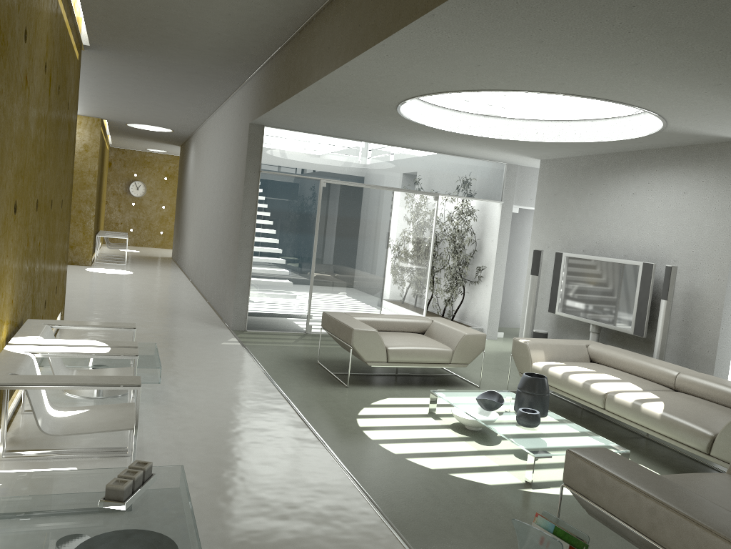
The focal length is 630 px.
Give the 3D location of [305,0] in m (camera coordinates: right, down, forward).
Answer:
(-0.48, -2.21, 5.10)

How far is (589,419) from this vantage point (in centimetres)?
578

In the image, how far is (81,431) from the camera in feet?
10.6

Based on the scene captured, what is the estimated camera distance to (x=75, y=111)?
7316mm

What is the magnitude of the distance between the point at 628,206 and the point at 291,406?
449 centimetres

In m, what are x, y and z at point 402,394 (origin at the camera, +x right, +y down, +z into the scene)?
(0.35, 1.13, 6.01)

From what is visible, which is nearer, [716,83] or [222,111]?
[716,83]

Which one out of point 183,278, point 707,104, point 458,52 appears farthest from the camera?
point 183,278

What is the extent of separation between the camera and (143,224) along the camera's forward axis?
2204 cm

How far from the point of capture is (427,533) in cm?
329

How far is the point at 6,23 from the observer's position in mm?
3112

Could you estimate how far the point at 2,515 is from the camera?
96.2 inches

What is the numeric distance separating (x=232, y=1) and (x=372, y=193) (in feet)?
12.7

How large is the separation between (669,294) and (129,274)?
35.7 feet

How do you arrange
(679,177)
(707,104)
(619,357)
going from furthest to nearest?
(679,177) → (619,357) → (707,104)

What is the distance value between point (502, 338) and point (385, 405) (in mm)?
4868

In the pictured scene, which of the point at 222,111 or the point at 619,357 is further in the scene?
the point at 222,111

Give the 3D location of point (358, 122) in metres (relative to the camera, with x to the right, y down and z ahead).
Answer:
(-0.09, -1.72, 7.19)

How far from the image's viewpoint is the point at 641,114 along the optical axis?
6.25 m

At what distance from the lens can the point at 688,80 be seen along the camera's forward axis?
411 cm

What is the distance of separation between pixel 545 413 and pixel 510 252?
5.28 m

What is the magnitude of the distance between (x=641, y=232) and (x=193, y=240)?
933 cm

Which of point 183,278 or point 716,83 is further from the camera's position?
point 183,278
